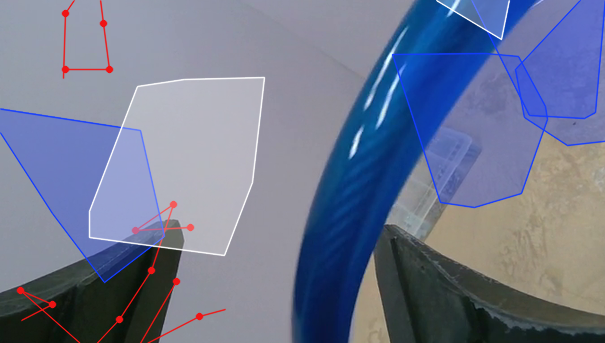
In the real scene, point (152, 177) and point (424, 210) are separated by 43.7 cm, point to point.
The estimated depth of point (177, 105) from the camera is 65.9 cm.
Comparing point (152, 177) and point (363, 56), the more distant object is point (363, 56).
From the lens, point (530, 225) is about 51.0 cm away.
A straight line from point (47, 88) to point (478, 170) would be 67.5 cm long.
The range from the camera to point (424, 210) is 62.9 cm.
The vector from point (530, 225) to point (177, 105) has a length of 56.8 cm.
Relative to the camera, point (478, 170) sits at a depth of 61.4 cm.
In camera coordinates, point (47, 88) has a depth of 56.5 cm.
